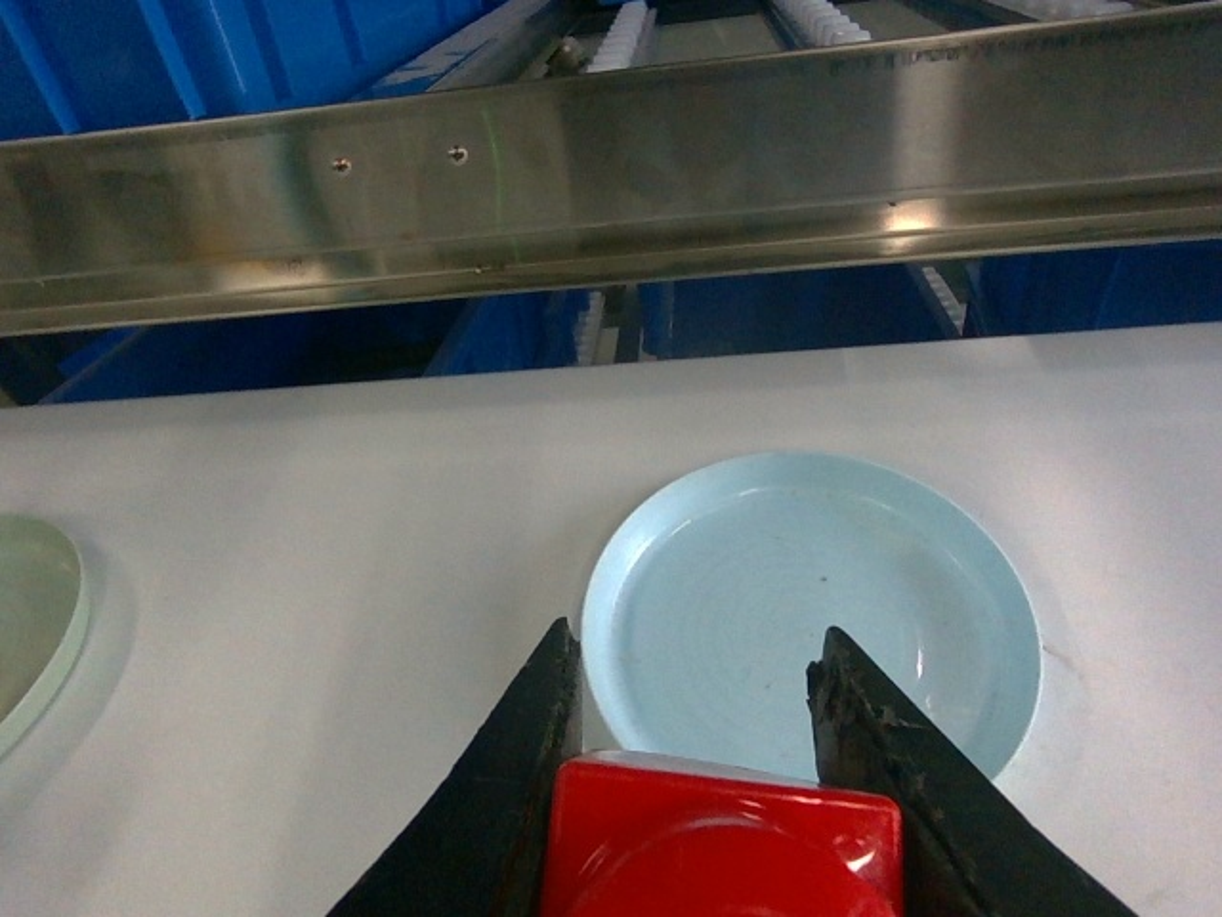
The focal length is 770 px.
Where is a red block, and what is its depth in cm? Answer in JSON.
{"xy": [724, 845], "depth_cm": 6.4}
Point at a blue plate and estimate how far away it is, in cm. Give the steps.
Pixel: (812, 612)
Opposite edges: (583, 617), (1033, 617)
Size in the image = 1033 - 583 = 450 px
True size ≈ 18.5 cm
Depth = focal length × true size / size in the image = 770 × 18.5 / 450 = 31.7 cm
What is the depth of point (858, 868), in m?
0.068
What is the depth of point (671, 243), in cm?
38.3
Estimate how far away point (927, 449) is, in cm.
39.7
